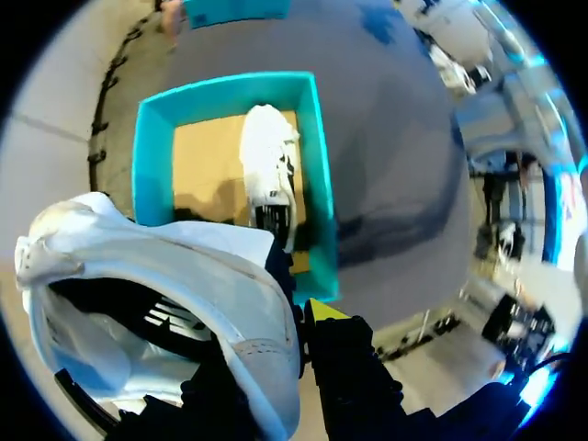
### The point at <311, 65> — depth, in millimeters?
377

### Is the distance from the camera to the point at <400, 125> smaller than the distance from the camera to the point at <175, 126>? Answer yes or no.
no

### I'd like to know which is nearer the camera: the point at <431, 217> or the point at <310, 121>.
point at <310, 121>

